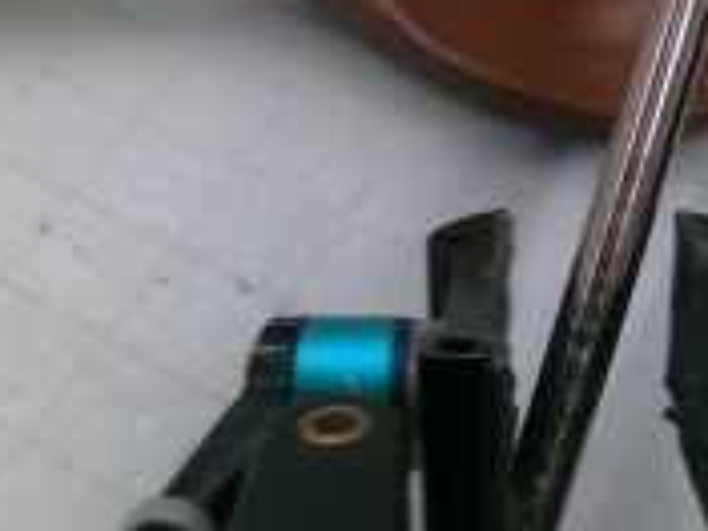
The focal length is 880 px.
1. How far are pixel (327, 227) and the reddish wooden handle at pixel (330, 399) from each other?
no reddish wooden handle in this image
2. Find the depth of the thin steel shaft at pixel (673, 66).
0.101 meters
